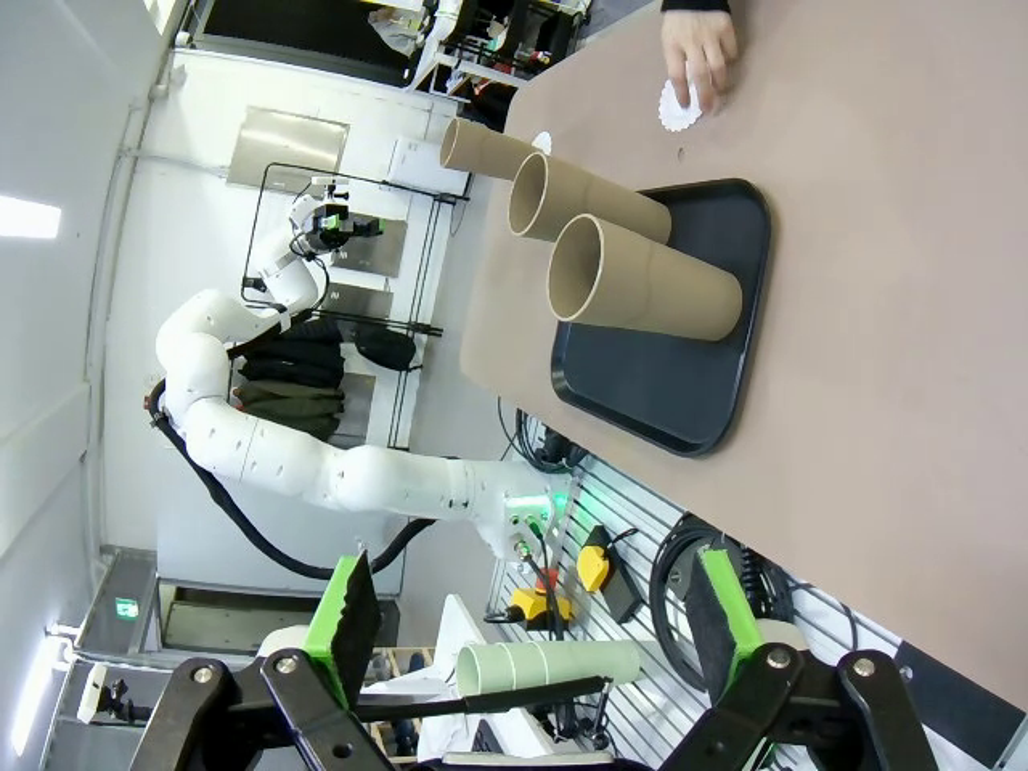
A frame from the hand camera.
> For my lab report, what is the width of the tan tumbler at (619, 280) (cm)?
7.1 cm.
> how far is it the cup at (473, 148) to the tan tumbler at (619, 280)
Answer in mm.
544 mm.
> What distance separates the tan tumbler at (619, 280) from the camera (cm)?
41.7 cm.
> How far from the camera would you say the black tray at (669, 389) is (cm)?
57.0 cm.
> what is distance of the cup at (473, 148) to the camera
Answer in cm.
84.5 cm.
